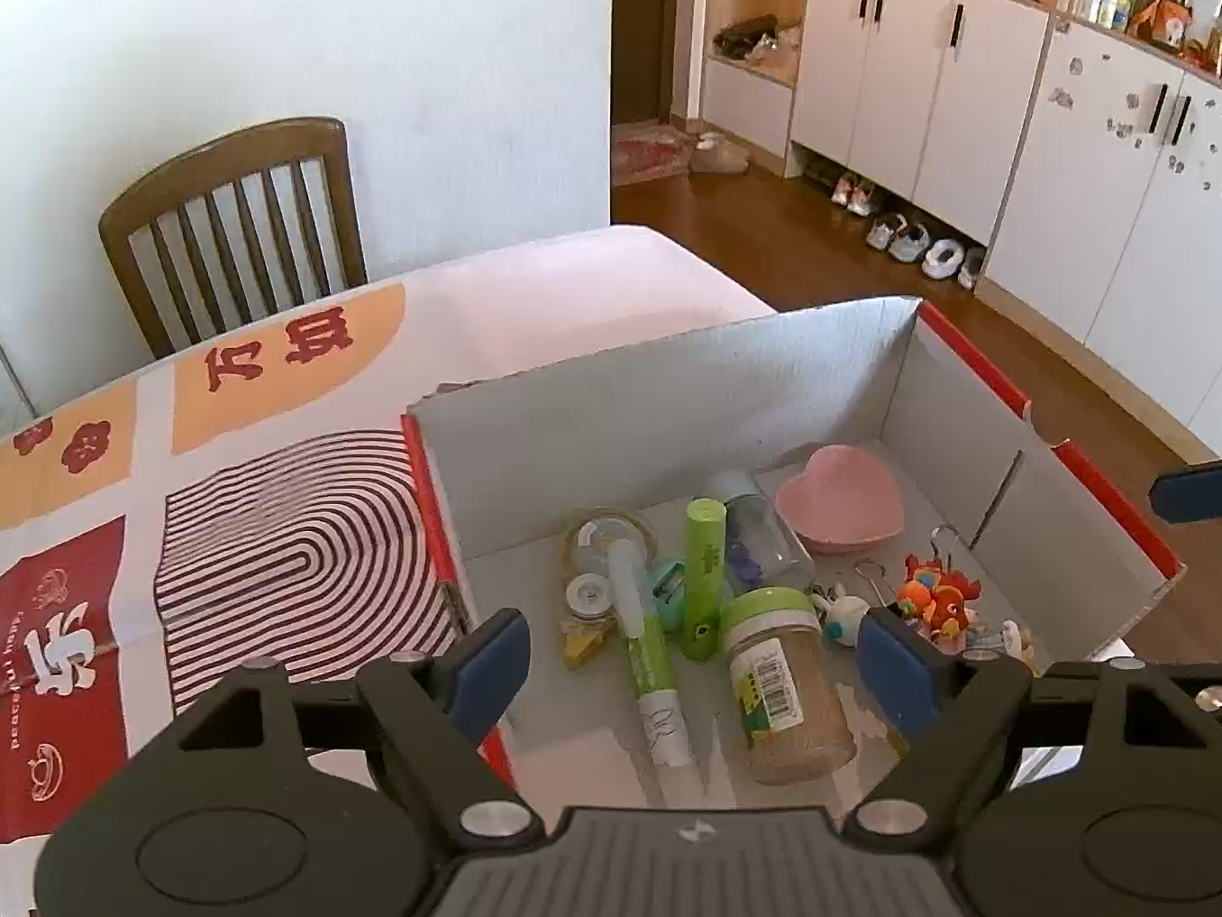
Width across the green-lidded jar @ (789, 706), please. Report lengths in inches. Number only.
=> 1.6
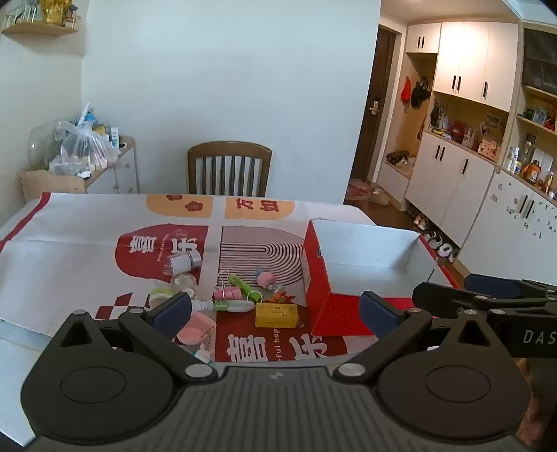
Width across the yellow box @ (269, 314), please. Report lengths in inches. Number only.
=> 1.7
